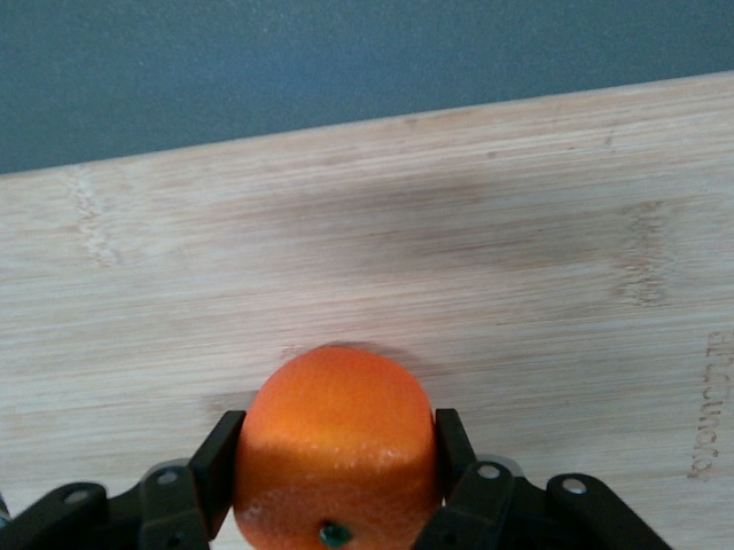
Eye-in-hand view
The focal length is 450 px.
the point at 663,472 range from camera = 0.179 m.
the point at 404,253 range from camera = 0.150 m.
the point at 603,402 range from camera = 0.167 m.
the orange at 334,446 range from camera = 0.120 m.
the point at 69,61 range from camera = 0.143 m.
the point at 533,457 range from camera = 0.178 m.
